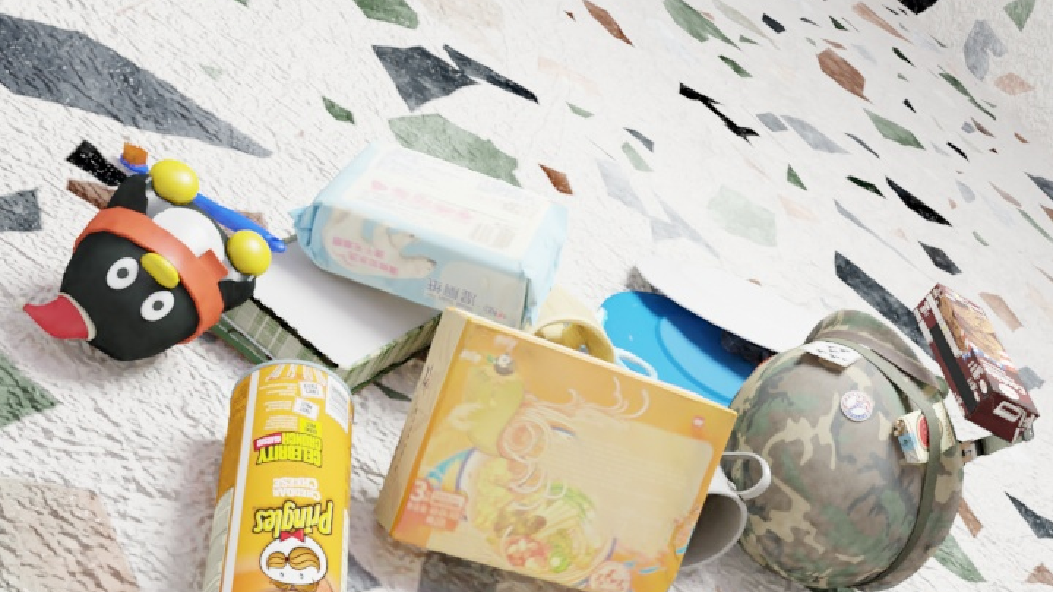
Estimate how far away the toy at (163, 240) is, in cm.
81.7
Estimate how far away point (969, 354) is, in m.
1.024
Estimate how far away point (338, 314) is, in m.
0.941
